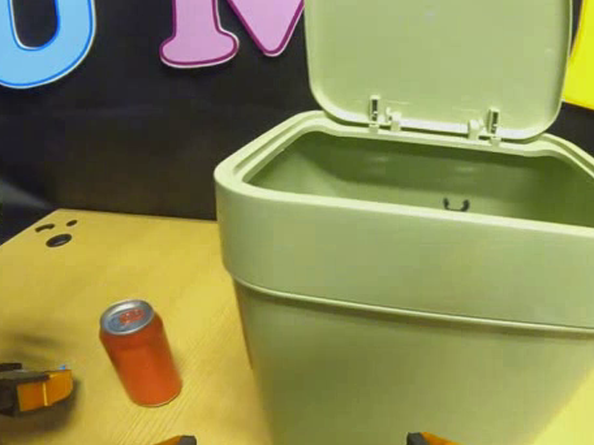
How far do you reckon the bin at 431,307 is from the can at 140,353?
28.9 centimetres.

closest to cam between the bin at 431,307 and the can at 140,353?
The bin.

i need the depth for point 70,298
55.5 centimetres.

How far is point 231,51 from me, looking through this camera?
50.7 centimetres.

